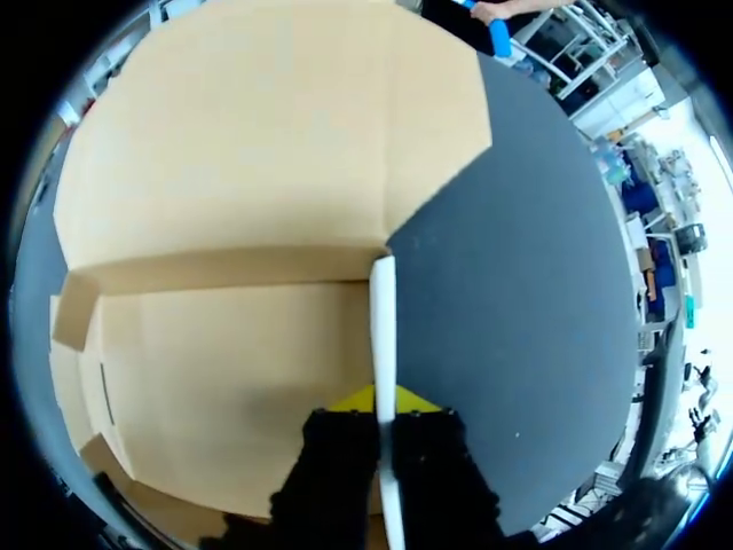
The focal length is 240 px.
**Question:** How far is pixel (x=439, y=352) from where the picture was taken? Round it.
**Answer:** 12 cm.

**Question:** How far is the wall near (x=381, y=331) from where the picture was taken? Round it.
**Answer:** 8 cm.

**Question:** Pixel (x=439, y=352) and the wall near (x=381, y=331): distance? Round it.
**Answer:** 6 cm.

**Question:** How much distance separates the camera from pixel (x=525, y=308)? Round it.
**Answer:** 14 cm.

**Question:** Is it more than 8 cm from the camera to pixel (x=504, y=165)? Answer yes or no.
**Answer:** Yes.

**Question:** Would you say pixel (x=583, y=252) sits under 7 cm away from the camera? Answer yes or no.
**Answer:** No.

